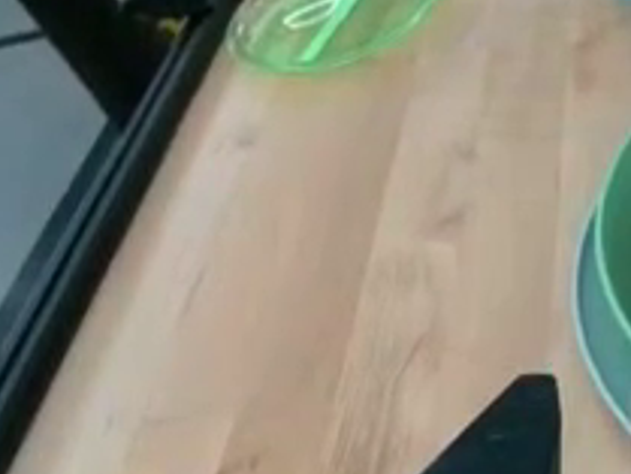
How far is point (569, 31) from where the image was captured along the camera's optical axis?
0.555m

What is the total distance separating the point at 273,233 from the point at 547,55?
18.4 cm

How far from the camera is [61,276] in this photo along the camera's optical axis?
0.554 metres

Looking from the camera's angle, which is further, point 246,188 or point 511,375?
point 246,188

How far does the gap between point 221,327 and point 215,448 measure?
2.95 inches

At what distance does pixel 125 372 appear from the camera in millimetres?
493

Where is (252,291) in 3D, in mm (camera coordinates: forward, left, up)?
(501, 29, -27)

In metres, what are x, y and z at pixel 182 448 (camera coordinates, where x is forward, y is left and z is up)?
(0.438, 0.055, -0.091)

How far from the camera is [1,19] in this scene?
3.581m

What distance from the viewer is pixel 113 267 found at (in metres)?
0.568

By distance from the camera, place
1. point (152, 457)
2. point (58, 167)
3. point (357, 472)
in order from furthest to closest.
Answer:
point (58, 167)
point (152, 457)
point (357, 472)

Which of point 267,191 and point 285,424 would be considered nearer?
point 285,424

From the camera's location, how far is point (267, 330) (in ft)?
1.550

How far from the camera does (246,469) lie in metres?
0.413

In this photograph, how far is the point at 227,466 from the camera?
1.373 feet

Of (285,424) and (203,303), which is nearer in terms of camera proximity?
(285,424)

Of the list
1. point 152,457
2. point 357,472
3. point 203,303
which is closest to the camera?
point 357,472

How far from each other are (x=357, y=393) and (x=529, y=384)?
32.1 centimetres

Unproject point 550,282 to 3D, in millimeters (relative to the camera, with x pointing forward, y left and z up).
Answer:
(419, -103, -20)

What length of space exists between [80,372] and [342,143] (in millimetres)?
185

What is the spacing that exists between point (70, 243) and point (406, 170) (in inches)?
7.50

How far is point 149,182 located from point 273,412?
0.228 meters

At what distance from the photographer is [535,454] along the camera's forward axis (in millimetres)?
81
